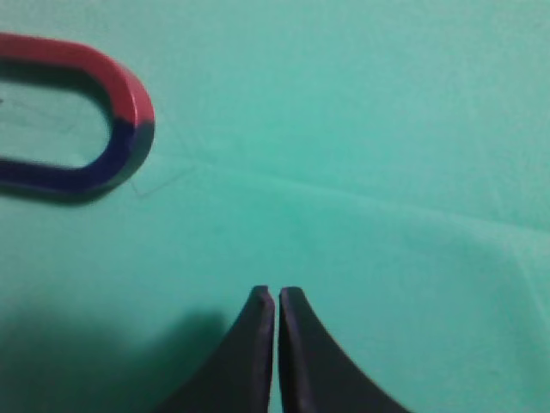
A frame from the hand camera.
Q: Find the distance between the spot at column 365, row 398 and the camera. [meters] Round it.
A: 0.06 meters or so.
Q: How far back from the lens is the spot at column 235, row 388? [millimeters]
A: That's 68 millimeters.
